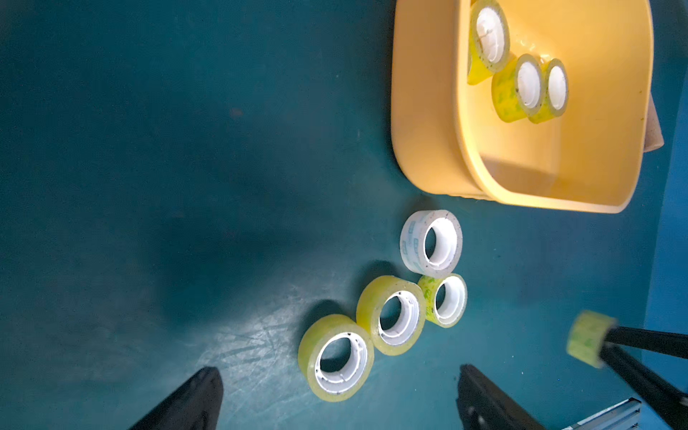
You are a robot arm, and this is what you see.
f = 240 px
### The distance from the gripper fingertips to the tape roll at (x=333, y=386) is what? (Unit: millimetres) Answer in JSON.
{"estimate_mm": 60}

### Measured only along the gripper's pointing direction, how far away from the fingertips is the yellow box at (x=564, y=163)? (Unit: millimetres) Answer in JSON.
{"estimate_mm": 180}

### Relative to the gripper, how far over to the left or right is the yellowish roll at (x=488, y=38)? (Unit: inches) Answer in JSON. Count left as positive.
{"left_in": -4.3}

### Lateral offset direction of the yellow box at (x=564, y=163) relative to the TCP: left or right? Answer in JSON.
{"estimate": "right"}

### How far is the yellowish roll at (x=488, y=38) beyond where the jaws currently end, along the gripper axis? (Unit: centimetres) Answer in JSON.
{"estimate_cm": 15.2}

